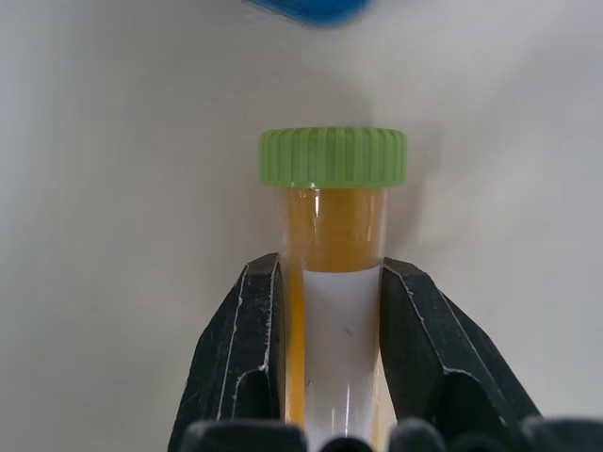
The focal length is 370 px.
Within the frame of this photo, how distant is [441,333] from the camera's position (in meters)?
0.064

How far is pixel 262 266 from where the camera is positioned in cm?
8.6

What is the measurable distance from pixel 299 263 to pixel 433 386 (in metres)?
0.037

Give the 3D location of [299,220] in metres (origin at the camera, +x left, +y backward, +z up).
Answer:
(0.000, -0.083, 0.001)

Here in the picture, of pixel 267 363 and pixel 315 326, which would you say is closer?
pixel 267 363

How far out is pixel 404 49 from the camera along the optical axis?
0.334 ft

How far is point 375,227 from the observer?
0.083 m

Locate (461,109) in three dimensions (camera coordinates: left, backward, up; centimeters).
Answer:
(-4.6, -10.4, 3.2)

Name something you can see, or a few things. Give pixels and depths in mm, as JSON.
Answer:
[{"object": "yellow tube", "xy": [334, 272], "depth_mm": 81}]

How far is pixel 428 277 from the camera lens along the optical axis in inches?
3.12

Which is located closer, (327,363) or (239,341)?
(239,341)

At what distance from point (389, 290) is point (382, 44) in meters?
0.067

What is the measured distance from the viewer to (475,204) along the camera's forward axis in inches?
4.24

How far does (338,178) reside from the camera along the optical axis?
0.075 m

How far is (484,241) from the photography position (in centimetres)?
11.0

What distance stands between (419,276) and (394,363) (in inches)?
0.76

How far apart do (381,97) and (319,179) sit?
0.043 m
